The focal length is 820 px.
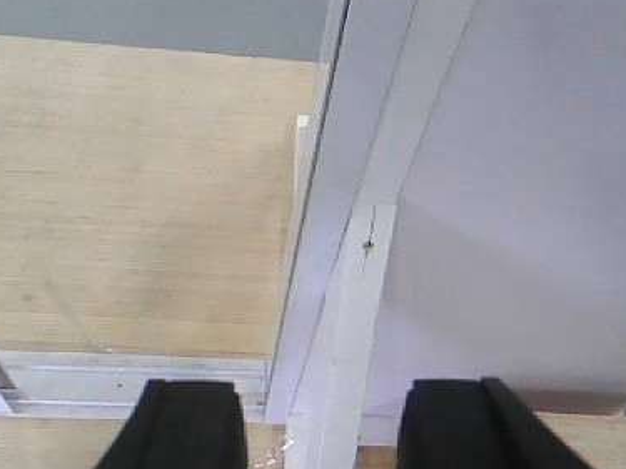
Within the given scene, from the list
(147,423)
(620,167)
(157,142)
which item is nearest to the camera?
(147,423)

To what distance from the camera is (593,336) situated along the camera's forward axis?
764 millimetres

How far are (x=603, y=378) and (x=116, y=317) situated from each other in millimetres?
591

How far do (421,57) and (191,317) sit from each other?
28.67 inches

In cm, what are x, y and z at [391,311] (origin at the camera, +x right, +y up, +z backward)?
(6.7, -6.6, -70.6)

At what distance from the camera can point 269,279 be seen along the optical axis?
1119 millimetres

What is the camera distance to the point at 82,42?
1279 mm

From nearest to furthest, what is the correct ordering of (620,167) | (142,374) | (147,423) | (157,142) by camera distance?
1. (147,423)
2. (620,167)
3. (142,374)
4. (157,142)

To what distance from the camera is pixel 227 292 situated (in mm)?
1103

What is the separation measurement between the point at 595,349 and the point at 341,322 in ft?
1.08

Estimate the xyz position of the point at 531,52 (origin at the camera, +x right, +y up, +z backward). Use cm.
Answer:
(11.1, 9.2, -41.7)

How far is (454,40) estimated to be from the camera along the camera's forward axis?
0.40 meters

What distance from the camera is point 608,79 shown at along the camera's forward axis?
17.22 inches

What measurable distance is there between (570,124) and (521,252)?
0.16 meters

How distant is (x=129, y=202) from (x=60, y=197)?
0.298 feet

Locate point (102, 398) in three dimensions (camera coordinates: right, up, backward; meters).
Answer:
(-0.252, -0.197, -1.006)

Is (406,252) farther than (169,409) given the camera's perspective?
Yes

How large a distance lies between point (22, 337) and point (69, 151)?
0.28 meters

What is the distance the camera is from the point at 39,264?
1086 mm

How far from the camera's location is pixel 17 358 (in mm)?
1018

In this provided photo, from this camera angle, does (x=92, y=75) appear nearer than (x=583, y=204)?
No

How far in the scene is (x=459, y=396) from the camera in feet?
0.37

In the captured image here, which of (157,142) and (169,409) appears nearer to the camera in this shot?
(169,409)
